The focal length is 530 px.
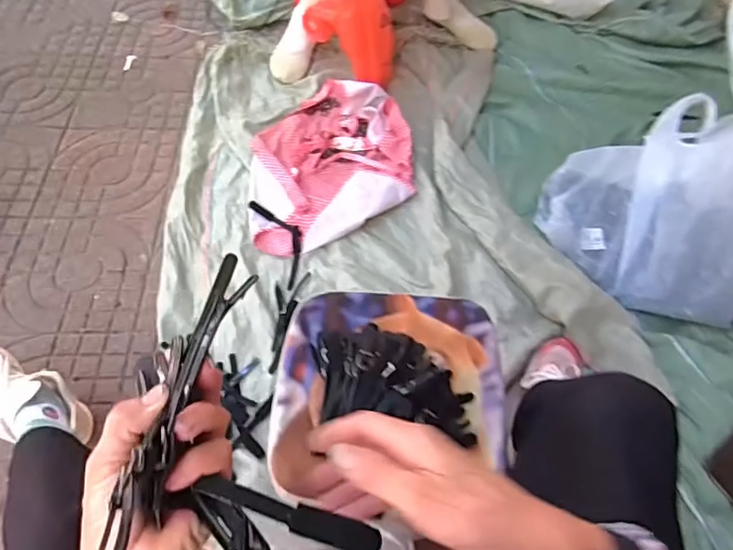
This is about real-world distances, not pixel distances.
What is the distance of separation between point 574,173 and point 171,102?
949mm

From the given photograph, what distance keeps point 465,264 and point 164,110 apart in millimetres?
812

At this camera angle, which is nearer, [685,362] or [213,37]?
[685,362]

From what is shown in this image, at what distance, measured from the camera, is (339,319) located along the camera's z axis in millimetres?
689

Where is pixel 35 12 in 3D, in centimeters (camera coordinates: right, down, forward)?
(-90.9, -72.6, 147.9)

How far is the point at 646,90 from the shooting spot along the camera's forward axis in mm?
1315

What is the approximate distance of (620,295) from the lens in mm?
979

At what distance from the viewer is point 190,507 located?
30.9 centimetres

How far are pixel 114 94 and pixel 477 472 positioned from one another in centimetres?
132.2

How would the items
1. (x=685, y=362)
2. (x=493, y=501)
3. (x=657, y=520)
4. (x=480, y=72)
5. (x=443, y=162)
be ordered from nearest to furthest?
(x=493, y=501)
(x=657, y=520)
(x=685, y=362)
(x=443, y=162)
(x=480, y=72)

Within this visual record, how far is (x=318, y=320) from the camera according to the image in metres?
0.68

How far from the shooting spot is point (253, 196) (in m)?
1.11

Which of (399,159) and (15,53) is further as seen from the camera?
(15,53)

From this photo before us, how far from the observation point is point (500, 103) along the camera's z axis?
4.446 feet

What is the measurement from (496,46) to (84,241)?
1139 millimetres

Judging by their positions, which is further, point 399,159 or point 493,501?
point 399,159

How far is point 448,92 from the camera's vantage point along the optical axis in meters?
1.26

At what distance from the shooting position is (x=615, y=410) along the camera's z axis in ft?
1.45

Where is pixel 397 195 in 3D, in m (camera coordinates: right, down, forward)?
(0.066, -0.168, 1.099)

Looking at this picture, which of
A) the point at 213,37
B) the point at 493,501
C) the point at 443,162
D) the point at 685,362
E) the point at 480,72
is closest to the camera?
the point at 493,501

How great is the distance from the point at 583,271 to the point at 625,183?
0.775ft

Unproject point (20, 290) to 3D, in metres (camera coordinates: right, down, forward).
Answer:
(-0.634, 0.026, 1.007)

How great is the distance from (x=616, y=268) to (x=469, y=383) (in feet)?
1.67
